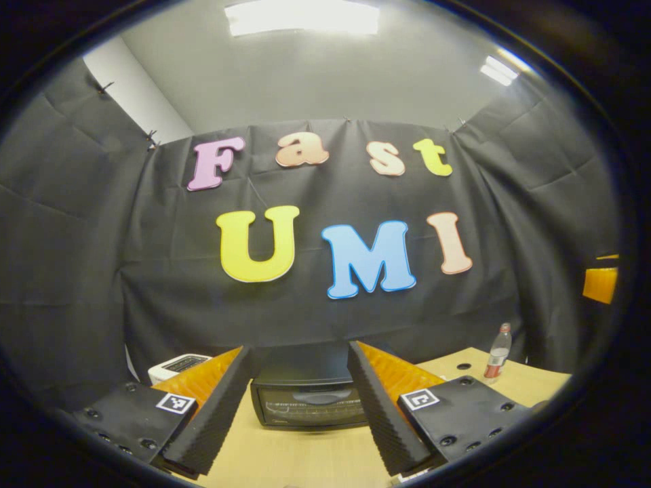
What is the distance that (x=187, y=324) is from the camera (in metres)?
0.706

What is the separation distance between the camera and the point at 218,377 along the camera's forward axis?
0.089 meters

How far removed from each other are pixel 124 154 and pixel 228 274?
3.344 feet

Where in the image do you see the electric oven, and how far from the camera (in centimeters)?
[310, 400], 35.5 centimeters

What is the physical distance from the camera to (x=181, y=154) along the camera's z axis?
0.982 m

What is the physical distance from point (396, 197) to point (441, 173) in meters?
0.388

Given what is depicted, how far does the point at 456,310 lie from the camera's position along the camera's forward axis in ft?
2.563

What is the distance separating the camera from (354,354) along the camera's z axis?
132 millimetres

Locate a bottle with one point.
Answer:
(498, 354)

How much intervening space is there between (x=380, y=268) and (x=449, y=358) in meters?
0.548

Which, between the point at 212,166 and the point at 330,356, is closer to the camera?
the point at 330,356

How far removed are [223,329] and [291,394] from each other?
1.645ft

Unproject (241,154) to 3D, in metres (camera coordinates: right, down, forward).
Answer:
(-0.440, -0.565, 1.030)

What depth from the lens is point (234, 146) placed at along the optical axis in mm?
1035

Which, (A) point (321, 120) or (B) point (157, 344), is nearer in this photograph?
(B) point (157, 344)

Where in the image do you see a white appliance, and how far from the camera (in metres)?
[178, 366], 0.441 metres

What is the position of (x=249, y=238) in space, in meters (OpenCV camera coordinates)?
(-0.312, -0.028, 0.860)

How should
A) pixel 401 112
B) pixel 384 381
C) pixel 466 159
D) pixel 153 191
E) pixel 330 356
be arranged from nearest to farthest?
pixel 384 381, pixel 330 356, pixel 153 191, pixel 466 159, pixel 401 112

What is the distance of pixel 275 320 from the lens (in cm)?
76.7

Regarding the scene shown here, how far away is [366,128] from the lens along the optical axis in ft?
3.800
